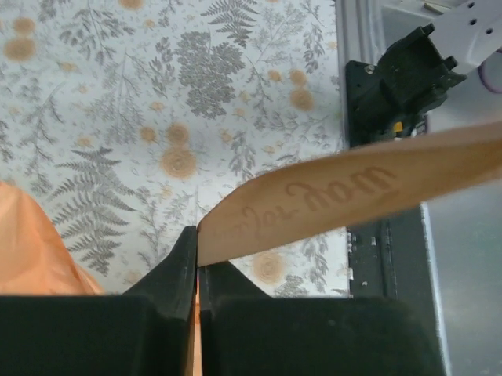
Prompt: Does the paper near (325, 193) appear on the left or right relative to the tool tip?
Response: Right.

